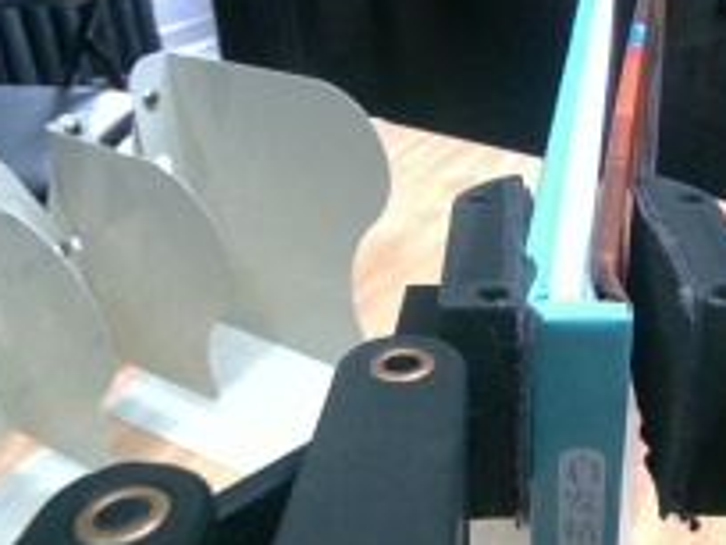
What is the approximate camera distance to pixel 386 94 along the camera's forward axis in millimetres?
1766

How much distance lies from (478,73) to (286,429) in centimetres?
129.0

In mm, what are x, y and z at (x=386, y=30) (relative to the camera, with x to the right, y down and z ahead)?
(52, -531, 1684)

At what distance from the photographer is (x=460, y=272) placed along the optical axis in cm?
8.3

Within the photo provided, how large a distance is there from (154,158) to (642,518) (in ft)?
1.00

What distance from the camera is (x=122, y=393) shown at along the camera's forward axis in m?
0.46

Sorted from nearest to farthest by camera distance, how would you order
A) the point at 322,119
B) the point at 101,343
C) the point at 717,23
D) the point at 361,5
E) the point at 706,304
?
the point at 706,304 < the point at 717,23 < the point at 101,343 < the point at 322,119 < the point at 361,5

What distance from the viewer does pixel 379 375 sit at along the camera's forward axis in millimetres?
71

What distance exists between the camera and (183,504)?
0.06m

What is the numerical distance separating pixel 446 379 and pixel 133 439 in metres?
0.38

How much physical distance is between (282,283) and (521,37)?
1.18 meters

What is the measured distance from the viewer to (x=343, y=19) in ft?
5.53

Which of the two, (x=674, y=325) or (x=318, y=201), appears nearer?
(x=674, y=325)

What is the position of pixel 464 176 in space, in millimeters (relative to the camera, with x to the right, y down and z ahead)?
(86, -81, 645)

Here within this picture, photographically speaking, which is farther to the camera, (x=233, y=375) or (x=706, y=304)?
(x=233, y=375)

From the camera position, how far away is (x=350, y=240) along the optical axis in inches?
15.73

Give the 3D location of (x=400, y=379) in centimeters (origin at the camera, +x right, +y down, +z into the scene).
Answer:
(0.4, 1.0, 7.1)

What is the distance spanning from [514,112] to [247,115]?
48.85 inches

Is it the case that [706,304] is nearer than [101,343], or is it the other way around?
[706,304]

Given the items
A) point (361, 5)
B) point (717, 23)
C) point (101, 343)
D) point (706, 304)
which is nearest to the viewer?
point (706, 304)

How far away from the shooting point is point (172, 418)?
1.428 ft

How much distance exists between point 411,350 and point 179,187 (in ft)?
0.93

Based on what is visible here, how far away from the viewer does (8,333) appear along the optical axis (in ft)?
1.17
